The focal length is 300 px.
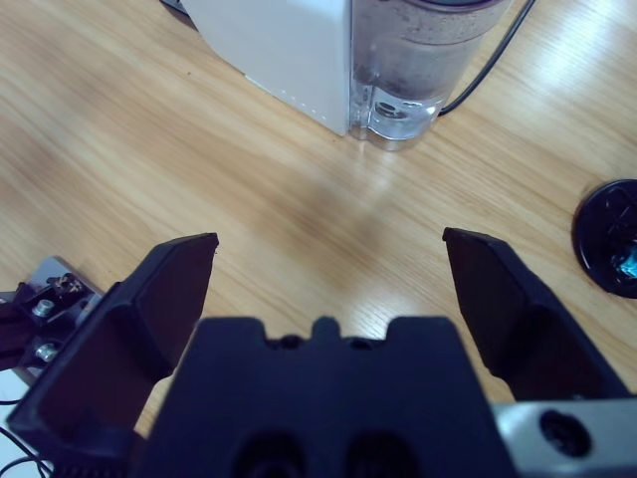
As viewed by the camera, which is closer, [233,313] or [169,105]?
[233,313]

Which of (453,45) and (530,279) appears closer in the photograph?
(530,279)

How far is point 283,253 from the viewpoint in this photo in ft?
0.971

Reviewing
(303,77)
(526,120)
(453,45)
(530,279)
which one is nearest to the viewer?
(530,279)

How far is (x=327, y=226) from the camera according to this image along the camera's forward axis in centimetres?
29.5

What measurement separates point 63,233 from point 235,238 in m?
0.192

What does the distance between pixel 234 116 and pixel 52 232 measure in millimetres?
236

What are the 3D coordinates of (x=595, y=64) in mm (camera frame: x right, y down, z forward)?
(272, -190, 286)

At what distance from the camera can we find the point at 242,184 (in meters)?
0.305

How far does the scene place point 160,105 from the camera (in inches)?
12.51

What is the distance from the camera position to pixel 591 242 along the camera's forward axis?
0.267 m

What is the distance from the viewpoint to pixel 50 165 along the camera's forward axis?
1.058 ft

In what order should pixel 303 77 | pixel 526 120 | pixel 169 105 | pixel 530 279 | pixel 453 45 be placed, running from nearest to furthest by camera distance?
pixel 530 279
pixel 453 45
pixel 303 77
pixel 526 120
pixel 169 105

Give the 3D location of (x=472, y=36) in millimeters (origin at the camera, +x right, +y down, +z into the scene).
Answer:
(74, -110, 148)

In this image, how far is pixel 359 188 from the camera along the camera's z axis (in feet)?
0.969

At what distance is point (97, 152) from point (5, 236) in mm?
144

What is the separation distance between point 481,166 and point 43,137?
1.563 feet

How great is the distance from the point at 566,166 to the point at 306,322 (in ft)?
0.964

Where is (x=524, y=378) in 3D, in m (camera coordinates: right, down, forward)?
(0.053, 0.034, 0.079)

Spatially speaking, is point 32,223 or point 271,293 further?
point 32,223

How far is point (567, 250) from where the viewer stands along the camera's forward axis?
0.907ft

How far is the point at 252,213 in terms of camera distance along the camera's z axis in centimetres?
30.2

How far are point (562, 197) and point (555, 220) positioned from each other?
2.3cm
